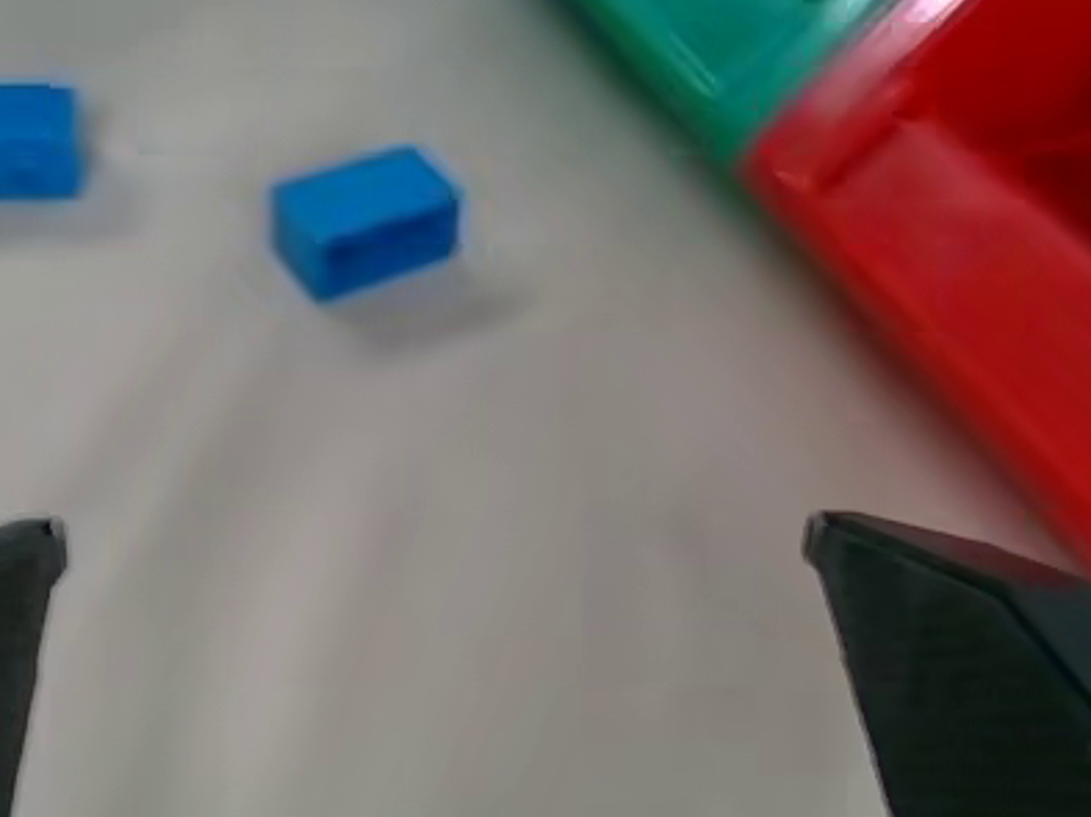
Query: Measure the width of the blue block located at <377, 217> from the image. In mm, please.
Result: 23 mm
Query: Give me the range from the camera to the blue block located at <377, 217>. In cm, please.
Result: 20.6 cm
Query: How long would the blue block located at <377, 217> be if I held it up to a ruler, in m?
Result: 0.035 m
